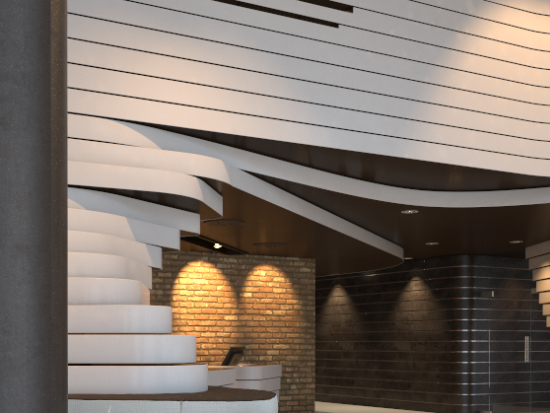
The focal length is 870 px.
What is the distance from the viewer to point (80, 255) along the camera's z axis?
5.58 meters

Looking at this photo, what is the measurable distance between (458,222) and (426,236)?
139 centimetres

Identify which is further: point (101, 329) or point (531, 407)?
point (531, 407)

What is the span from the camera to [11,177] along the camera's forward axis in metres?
2.46

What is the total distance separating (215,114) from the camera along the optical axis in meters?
7.10

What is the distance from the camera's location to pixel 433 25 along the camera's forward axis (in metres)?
8.60

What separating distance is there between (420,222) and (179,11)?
5071mm

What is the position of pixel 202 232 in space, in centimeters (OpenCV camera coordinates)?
(-86, 30, 1040)

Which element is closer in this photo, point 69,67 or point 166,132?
point 69,67

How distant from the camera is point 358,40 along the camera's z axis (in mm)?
8041

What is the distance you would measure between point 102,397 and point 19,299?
2243mm

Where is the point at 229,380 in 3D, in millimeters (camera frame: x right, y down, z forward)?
(-505, 1946, 9620)

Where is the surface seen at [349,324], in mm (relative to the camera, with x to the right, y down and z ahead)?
(1465, 2314, 17126)

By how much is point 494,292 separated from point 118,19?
9790 millimetres

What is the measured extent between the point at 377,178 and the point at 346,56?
1.67m

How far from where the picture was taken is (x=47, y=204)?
8.27ft

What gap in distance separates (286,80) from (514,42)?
282cm

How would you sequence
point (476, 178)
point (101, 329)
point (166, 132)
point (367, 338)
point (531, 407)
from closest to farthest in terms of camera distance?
1. point (101, 329)
2. point (166, 132)
3. point (476, 178)
4. point (531, 407)
5. point (367, 338)

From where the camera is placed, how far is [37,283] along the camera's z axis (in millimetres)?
2455

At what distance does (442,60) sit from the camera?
28.2ft

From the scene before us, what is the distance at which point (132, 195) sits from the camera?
6.77m

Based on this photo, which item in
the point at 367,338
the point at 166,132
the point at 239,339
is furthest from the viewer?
the point at 367,338

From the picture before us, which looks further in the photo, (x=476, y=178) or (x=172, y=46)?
(x=476, y=178)
